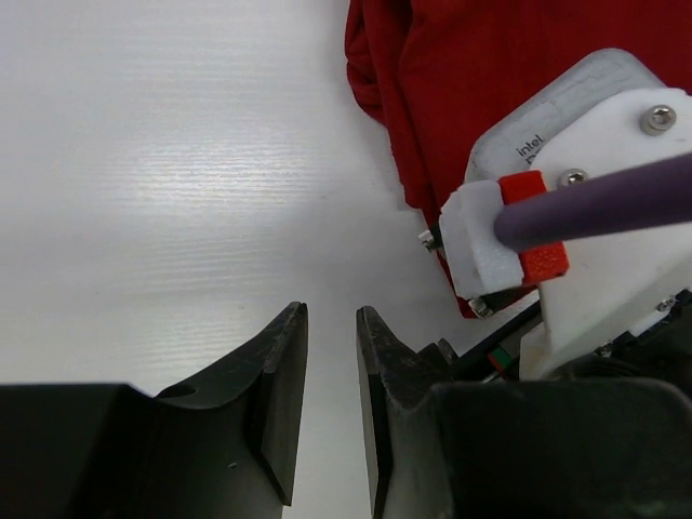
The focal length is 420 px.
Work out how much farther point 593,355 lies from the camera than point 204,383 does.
Approximately 3 cm.
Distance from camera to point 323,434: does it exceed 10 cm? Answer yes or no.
yes
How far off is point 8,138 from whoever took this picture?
22 cm from the camera.
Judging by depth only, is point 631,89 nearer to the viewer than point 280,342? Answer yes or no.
yes
